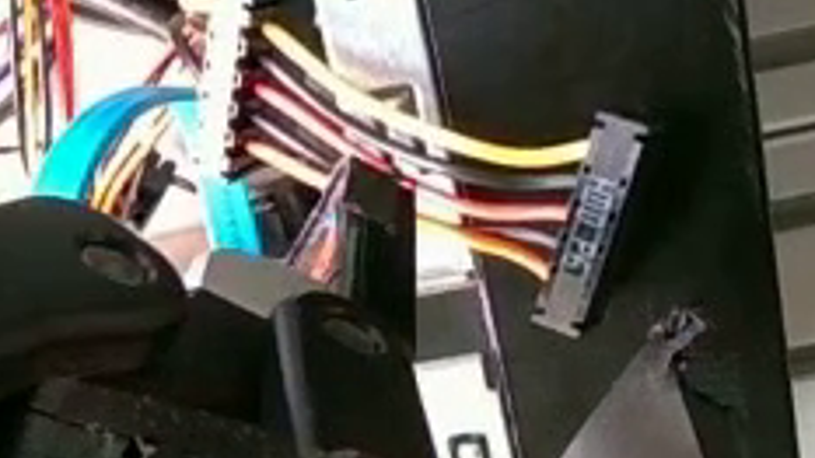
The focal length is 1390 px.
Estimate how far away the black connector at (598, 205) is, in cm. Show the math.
Actual size: about 2.5 cm
Opposite edges: (560, 330), (626, 116)
Size in pixels = sqrt((626 - 560)^2 + (330 - 116)^2) = 224 px
Depth = focal length * actual size / size in pixels = 1390 * 2.5 / 224 = 15.5 cm
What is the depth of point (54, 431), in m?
0.104
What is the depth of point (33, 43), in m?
0.257
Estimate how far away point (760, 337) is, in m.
0.173
